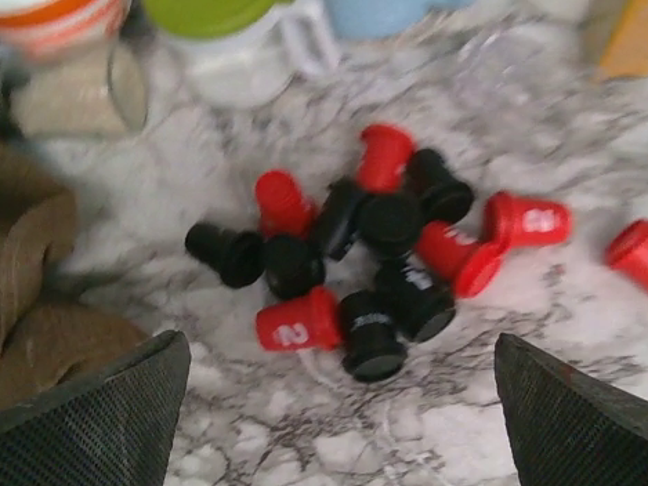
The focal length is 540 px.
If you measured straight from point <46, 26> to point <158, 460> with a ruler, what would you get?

12.6 in

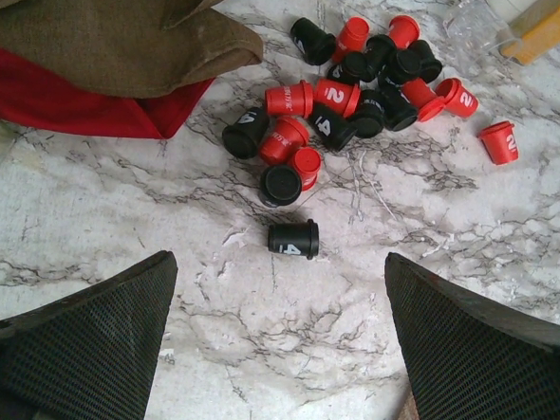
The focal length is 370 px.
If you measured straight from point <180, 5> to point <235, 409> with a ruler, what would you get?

14.3 in

